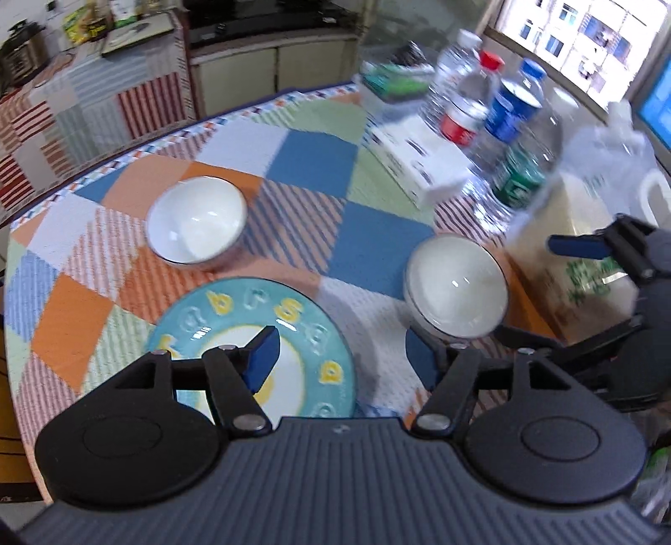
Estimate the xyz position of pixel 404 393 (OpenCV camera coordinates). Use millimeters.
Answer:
(66, 138, 298)

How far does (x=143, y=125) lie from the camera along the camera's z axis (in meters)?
0.97

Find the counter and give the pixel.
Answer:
(302,210)

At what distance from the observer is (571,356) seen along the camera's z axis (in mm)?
124

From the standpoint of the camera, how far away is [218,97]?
1.09m

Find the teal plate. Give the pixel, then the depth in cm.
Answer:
[323,331], 28.4 cm

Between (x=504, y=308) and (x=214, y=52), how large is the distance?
120.9 cm

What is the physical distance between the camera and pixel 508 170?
0.33m

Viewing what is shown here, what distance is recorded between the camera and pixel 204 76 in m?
0.97

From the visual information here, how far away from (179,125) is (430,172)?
1.12 meters

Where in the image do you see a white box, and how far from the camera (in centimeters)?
(415,159), 39.9 centimeters

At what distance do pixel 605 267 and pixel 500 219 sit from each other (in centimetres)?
16.9

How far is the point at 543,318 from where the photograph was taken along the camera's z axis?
0.35 metres

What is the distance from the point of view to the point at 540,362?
83mm

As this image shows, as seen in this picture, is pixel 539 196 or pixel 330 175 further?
pixel 330 175

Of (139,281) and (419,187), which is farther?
(419,187)

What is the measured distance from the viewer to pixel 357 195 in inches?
16.64

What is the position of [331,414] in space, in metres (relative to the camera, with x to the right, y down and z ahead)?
(-0.007, 0.135, 0.251)

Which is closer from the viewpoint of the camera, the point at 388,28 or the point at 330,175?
the point at 330,175

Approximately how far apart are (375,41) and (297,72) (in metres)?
0.39
